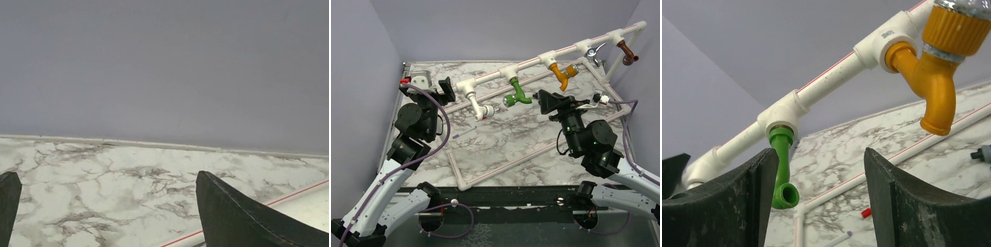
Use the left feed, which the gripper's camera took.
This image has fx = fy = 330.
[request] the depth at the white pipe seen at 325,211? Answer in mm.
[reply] 158 mm
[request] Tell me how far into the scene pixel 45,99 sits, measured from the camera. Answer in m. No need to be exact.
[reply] 0.68 m
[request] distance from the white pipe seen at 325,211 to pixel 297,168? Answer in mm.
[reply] 672 mm
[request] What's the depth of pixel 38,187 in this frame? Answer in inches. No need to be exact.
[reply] 24 in
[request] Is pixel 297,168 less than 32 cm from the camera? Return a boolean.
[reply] false
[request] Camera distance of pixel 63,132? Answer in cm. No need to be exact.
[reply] 74 cm
